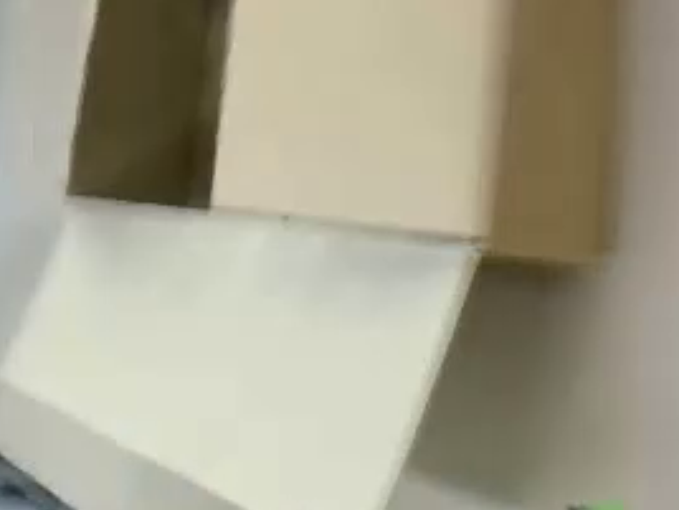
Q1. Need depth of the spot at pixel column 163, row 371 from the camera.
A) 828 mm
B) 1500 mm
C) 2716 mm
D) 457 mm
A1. D

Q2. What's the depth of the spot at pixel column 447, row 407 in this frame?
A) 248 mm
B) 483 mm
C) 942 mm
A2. B

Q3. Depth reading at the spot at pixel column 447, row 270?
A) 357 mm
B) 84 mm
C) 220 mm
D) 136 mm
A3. A

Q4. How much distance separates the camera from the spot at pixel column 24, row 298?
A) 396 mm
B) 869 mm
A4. B

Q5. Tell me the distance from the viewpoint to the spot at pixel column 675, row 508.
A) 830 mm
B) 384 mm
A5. B

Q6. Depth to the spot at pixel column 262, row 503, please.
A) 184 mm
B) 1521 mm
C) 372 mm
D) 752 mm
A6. C

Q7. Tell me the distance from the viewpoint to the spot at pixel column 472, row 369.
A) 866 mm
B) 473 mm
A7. B

